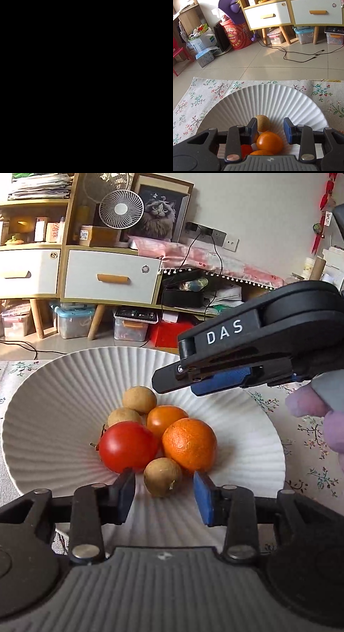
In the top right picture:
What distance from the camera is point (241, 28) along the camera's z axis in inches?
45.23

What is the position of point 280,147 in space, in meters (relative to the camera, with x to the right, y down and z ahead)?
(0.027, 0.081, 0.149)

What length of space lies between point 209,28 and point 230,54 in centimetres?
51.8

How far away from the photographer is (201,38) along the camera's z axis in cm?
129.1

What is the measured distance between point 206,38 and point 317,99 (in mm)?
1460

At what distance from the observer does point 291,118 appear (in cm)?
17.5

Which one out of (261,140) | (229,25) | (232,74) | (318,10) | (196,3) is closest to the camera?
(261,140)

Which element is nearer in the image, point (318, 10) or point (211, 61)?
point (318, 10)

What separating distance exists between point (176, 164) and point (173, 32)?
219.4 cm

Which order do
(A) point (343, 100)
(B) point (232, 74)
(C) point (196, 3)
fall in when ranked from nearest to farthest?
(A) point (343, 100), (B) point (232, 74), (C) point (196, 3)

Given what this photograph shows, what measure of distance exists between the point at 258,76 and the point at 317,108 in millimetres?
726

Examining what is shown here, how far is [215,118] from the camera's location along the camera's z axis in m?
0.214

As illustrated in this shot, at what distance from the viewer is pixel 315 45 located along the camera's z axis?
3.008ft

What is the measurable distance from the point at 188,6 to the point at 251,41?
39.71 inches

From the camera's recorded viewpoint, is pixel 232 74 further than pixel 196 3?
No

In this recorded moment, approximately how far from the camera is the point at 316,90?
21.9cm

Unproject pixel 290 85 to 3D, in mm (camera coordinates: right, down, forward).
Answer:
(64, 1, 248)

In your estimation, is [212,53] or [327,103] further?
[212,53]

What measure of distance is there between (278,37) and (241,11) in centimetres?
41.2

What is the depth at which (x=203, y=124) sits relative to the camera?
20.5cm

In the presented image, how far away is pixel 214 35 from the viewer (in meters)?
1.308

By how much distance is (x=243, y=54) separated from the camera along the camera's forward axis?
1172mm

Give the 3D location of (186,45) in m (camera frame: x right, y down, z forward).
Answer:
(-1.038, -0.579, 1.541)
